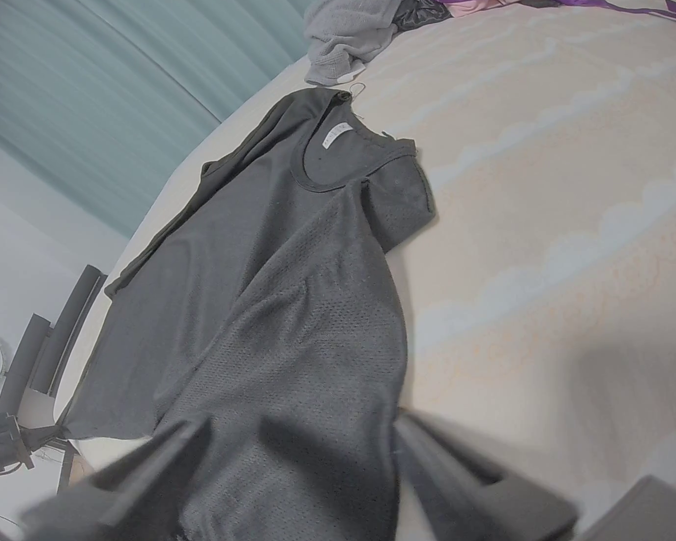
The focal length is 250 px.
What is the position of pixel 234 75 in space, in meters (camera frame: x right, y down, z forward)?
(-0.555, -1.166, 1.201)

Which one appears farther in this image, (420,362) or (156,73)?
(156,73)

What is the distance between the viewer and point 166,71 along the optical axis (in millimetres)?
1079

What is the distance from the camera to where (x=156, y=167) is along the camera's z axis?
1.57m

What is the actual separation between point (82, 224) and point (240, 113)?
2137 millimetres

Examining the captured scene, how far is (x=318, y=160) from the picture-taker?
0.694 feet

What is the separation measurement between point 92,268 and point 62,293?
0.36 meters

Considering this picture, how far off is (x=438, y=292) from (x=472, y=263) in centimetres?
1.9

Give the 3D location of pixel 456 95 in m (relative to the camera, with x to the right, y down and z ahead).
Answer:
(0.096, -0.134, 0.171)

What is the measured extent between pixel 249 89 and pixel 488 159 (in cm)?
166.2

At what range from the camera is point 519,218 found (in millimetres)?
100

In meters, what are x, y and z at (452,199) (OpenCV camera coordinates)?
(0.058, -0.036, 0.125)

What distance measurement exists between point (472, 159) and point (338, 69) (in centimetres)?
29.2

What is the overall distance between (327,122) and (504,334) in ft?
0.82

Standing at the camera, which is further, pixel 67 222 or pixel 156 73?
pixel 67 222

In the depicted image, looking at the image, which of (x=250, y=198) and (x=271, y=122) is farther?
(x=271, y=122)

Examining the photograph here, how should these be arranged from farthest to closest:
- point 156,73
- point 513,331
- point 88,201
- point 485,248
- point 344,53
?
1. point 88,201
2. point 156,73
3. point 344,53
4. point 485,248
5. point 513,331

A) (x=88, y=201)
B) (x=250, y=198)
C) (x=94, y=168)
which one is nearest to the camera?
(x=250, y=198)

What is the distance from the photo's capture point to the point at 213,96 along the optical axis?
50.18 inches

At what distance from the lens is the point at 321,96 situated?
0.28 metres

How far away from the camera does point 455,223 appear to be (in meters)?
0.12

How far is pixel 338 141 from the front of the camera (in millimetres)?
207

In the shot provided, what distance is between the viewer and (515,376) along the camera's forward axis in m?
0.07
